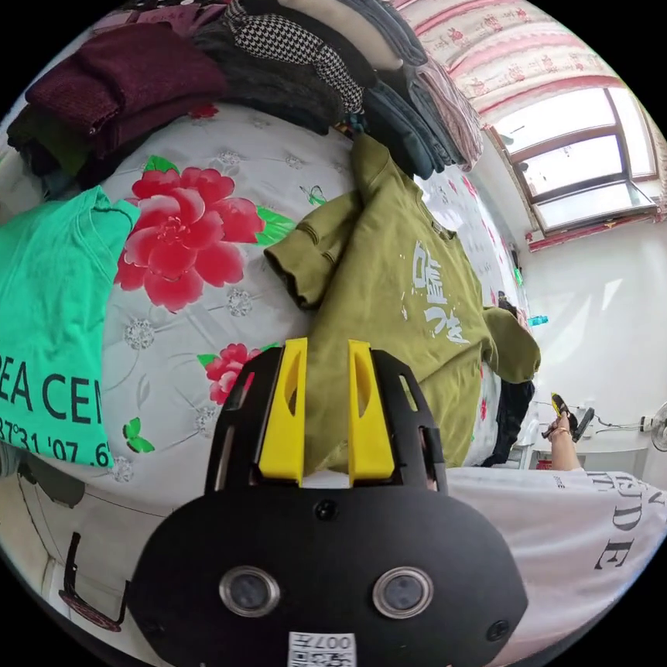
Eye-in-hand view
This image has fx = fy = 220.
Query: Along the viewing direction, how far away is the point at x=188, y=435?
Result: 7.7 inches
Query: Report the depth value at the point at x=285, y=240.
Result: 11.8 inches
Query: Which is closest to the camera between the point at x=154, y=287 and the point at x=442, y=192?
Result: the point at x=154, y=287
